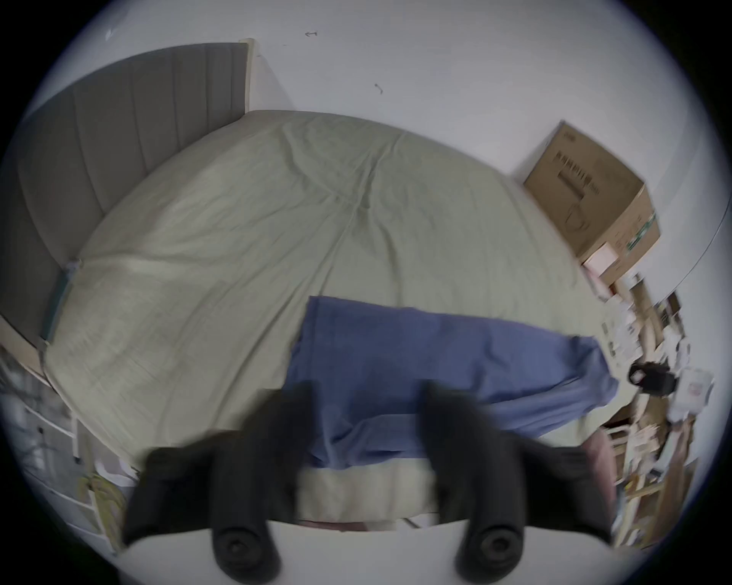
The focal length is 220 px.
Question: What's the 3D distance the surface at [523, 216] to the surface at [256, 370]?
Answer: ~84.0 cm

Question: Find the depth of the surface at [330, 408].
Answer: ~17.4 cm

Question: which of the surface at [256, 370] and the surface at [470, 125] does the camera see from farther away
Answer: the surface at [470, 125]

Question: What's the distance to the surface at [191, 310] from the camera position?
Answer: ~18.6 cm

Question: More than 60 cm between the camera and the surface at [255, 203]? Reply YES or NO.
Answer: NO

Question: Next: the surface at [370, 260] or the surface at [523, 216], which is closer to the camera?
Answer: the surface at [370, 260]

Question: How far do you reckon the surface at [330, 408] is from the surface at [191, 310]?
Answer: ~17.9 cm

